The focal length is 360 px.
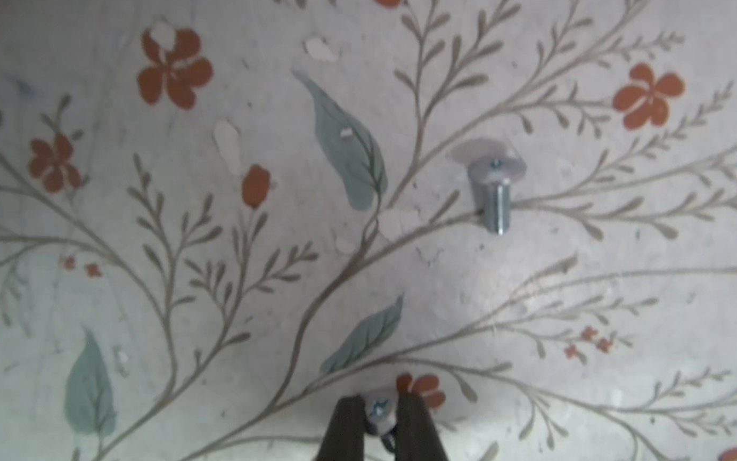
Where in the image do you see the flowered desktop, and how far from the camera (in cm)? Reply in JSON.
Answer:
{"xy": [620, 308], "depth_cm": 8.8}

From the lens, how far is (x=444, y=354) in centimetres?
9.3

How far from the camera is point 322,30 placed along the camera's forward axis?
2.92 inches

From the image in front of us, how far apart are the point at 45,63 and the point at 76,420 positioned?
0.280ft

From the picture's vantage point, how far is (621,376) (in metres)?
0.09

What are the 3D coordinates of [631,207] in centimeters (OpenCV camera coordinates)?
(6.2, -0.5, 8.1)

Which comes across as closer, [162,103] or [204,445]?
[162,103]

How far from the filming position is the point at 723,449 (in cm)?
9.8

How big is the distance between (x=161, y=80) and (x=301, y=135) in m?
0.03

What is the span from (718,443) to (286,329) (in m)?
0.12

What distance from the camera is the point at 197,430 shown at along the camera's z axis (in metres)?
0.10

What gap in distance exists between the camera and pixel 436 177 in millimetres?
81

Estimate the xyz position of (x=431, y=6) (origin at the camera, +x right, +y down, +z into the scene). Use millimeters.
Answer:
(13, -44, 72)

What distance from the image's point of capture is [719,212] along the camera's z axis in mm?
80

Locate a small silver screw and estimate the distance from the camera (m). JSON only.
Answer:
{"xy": [375, 415], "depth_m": 0.096}

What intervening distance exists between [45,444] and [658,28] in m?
0.18

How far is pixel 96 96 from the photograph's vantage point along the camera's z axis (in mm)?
80
